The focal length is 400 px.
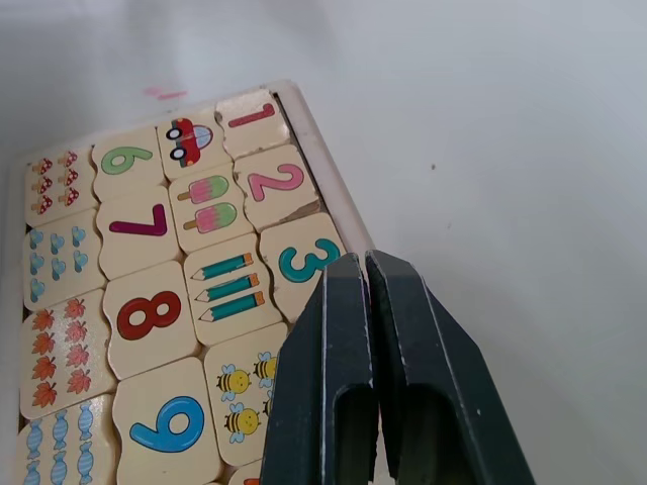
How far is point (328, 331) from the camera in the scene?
6.6 centimetres

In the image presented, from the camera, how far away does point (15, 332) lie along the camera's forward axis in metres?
0.133

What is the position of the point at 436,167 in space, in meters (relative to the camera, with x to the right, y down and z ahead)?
(0.045, -0.029, 0.158)

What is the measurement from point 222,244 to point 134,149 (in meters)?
0.067

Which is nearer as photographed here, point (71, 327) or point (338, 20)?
point (71, 327)

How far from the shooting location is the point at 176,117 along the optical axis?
181 mm

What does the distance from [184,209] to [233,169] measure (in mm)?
26

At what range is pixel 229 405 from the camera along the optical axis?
11.5 centimetres

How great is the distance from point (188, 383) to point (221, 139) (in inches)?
3.93

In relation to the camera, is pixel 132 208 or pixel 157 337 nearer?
pixel 157 337

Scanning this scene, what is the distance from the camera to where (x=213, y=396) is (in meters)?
0.116

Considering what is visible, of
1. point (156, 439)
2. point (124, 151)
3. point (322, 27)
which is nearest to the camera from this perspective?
point (156, 439)

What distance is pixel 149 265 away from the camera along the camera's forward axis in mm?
140

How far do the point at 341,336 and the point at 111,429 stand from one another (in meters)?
0.090

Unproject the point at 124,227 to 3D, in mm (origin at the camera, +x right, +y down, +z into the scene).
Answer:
(-75, -4, 149)

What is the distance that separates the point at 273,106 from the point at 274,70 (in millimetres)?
29

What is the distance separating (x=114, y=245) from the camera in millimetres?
145

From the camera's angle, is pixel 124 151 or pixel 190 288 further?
pixel 124 151

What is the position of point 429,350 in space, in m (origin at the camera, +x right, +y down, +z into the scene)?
(0.017, 0.018, 0.063)

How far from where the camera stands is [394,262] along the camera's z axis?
0.089m

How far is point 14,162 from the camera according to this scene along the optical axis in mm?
175

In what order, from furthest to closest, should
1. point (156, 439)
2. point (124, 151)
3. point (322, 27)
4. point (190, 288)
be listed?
point (322, 27) > point (124, 151) > point (190, 288) > point (156, 439)

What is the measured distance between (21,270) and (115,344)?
2.09 inches
